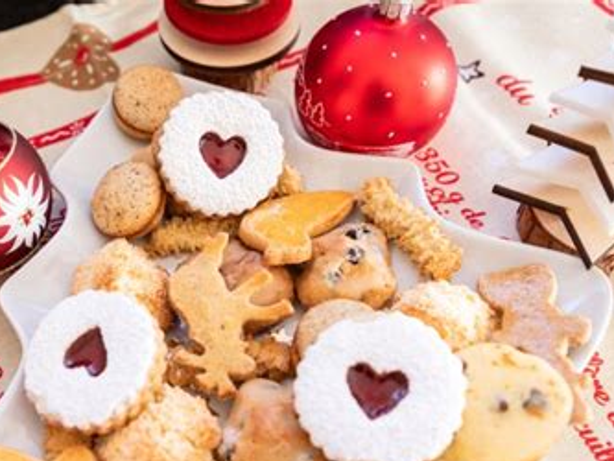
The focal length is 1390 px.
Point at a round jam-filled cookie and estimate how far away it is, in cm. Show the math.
Location: (380, 393)
Opposite edges: (294, 388), (463, 397)
Size in the image = sqrt((463 - 294)^2 + (397 - 388)^2) = 169 px
Actual size: about 5.9 cm
Distance = focal length * actual size / size in the image = 1390 * 5.9 / 169 = 48.5 cm
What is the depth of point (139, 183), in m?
0.555
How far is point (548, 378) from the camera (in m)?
0.490
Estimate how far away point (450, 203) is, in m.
0.596
